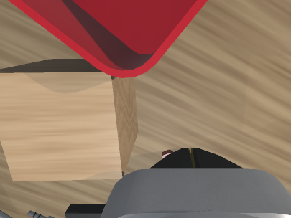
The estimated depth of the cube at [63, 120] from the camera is 3.6 inches.
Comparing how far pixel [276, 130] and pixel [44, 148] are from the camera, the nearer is pixel [44, 148].
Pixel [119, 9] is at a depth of 4.6 inches.
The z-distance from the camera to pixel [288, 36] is 4.4 inches.
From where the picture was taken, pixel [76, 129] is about 3.6 inches away.
